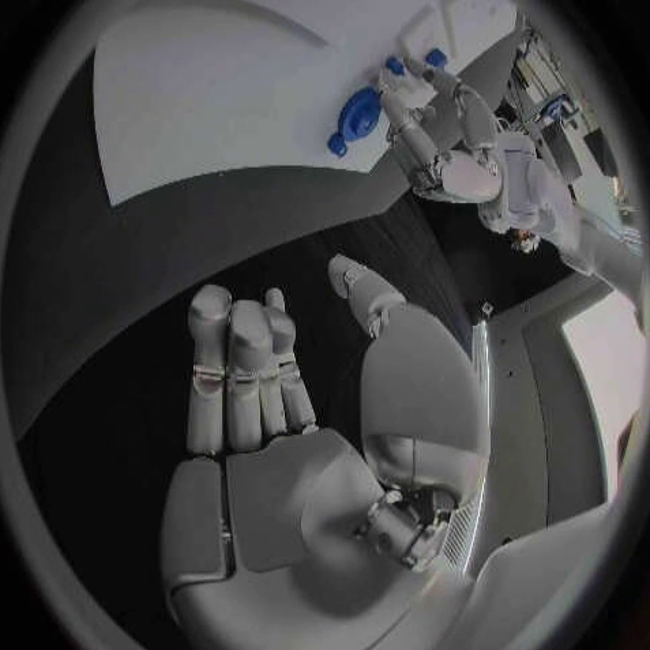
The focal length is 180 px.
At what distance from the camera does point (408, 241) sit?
161.5cm

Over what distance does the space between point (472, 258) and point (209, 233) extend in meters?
2.473

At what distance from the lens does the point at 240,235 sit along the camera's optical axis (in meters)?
0.242

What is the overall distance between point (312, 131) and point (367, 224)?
4.442 ft

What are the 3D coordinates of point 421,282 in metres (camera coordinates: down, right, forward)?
(-0.329, 0.946, 1.625)

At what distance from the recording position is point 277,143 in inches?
5.62

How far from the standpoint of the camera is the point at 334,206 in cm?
38.4

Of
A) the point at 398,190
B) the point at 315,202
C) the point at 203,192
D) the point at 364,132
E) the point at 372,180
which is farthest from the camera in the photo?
the point at 398,190

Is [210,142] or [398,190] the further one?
[398,190]

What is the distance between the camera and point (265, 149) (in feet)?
0.457

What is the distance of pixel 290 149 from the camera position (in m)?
0.159

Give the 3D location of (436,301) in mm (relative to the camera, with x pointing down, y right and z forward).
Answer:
(-195, 1181, 1719)

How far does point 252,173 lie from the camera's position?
0.534 ft

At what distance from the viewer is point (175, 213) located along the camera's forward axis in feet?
0.415

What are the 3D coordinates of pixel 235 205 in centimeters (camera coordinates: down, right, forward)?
(-11.5, -10.6, 18.4)

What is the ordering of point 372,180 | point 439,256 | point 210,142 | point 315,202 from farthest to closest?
point 439,256 > point 372,180 > point 315,202 > point 210,142

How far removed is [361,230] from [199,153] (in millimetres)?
1376

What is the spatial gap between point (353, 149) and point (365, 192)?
0.738ft

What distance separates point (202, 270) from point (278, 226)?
0.143 metres

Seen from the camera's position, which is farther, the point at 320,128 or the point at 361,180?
the point at 361,180

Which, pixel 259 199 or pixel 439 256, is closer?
pixel 259 199

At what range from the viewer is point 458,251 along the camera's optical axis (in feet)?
5.873

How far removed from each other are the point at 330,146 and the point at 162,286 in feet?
0.864
